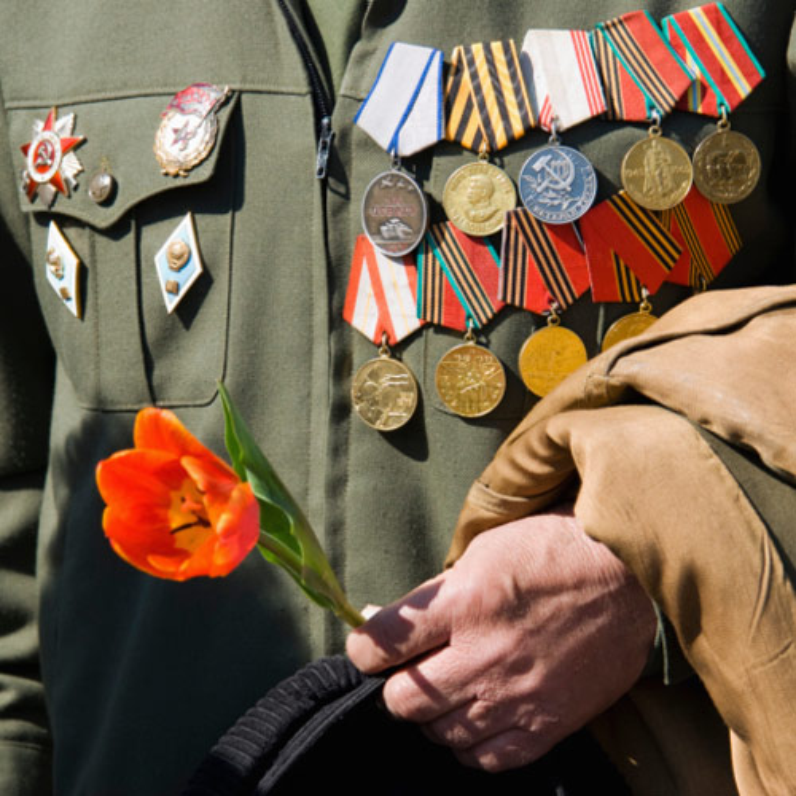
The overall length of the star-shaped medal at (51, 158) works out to 4.4 centimeters.
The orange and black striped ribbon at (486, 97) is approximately 4.6 centimeters in width.
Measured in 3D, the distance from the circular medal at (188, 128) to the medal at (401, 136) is 10.5 centimeters.
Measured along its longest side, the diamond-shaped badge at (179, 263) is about 4.6 centimeters.
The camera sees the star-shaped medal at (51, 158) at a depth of 82.0 centimeters.
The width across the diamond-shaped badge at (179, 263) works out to 2.3 centimeters.
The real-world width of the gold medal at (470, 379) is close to 3.1 centimeters.
